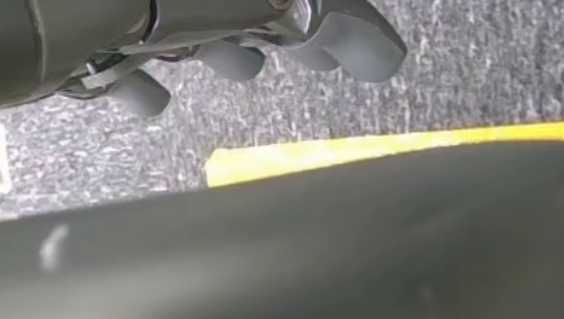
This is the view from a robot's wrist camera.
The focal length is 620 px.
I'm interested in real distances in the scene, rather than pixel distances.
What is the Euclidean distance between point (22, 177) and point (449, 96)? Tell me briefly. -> Best guess: 643 millimeters.
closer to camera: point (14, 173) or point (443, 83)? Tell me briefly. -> Point (443, 83) is closer.
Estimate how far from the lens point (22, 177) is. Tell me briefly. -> Roughly 919 millimeters.
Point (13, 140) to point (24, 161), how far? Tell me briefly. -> Roughly 40 millimeters.
